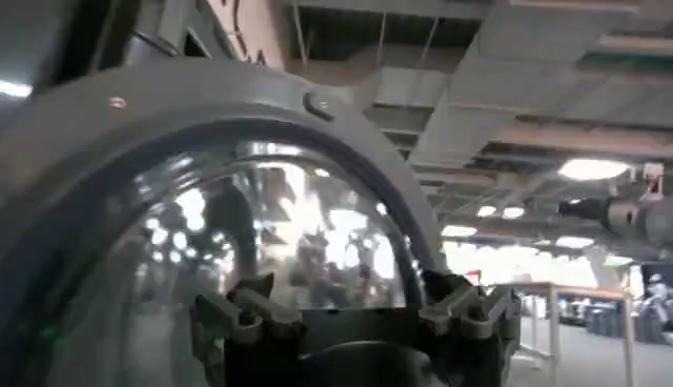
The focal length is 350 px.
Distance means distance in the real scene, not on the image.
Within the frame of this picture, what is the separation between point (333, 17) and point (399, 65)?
121.3 cm

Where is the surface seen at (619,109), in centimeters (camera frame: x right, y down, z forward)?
(480.3, -149.6, 585.1)

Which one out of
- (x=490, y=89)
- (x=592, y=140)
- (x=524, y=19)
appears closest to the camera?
(x=524, y=19)

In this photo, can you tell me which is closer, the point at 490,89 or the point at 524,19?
the point at 524,19

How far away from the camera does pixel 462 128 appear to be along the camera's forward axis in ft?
19.378

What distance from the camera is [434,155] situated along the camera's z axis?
723.0 centimetres

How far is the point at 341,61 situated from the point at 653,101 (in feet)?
16.467

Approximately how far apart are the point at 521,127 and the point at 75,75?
7.440 metres

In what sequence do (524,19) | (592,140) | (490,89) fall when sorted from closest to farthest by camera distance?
(524,19)
(490,89)
(592,140)

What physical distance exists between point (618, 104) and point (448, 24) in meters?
3.369

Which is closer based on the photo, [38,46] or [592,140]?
[38,46]

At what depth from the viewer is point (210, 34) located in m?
0.556

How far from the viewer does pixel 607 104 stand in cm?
577.0

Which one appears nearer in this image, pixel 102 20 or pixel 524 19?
pixel 102 20

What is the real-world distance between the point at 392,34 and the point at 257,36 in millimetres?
2527

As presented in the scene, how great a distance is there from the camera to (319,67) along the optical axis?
5.461m

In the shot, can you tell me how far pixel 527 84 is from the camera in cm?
445.2

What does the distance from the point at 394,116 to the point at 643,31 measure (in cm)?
368.0

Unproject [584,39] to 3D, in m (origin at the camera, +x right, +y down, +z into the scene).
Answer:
(2.539, -1.630, 3.540)

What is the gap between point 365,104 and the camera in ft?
20.579

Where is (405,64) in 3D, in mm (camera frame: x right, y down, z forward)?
(1056, -2067, 5373)

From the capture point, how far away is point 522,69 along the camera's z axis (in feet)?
13.764

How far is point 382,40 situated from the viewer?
17.771ft
